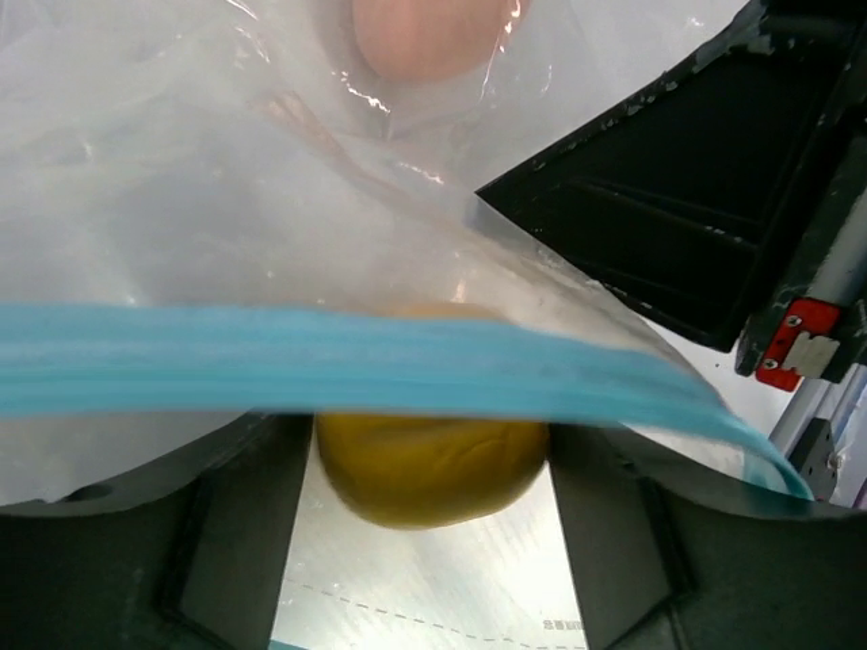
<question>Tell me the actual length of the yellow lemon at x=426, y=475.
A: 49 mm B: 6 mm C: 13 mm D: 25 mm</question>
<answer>A: 49 mm</answer>
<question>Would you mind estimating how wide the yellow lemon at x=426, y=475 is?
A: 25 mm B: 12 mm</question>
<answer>A: 25 mm</answer>
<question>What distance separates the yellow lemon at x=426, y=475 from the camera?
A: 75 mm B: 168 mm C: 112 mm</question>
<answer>C: 112 mm</answer>
